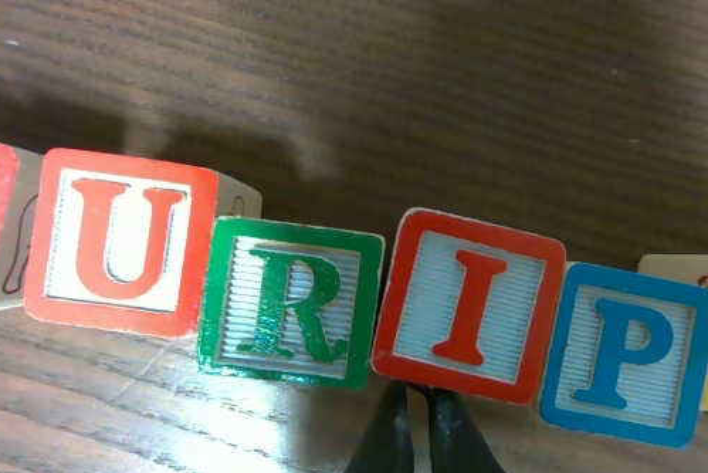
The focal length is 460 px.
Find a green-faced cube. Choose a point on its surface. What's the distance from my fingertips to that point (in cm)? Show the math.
Where the fingertips would meet: pixel (407, 422), depth ≈ 9.5 cm
Green-faced cube: pixel (294, 274), depth ≈ 8.1 cm
Ahead = object depth − fingertip depth = 8.1 − 9.5 = -1.4 cm
Right of the fingertips ≈ -2.0 cm
Down from the fingertips ≈ -3.1 cm
Straight-line distance = √(ahead² + right² + down²) = √((-1.4)² + (-2.0)² + (-3.1)²) = 3.9 cm
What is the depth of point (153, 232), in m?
0.079
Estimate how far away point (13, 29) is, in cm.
10.8
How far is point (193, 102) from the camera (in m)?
0.110
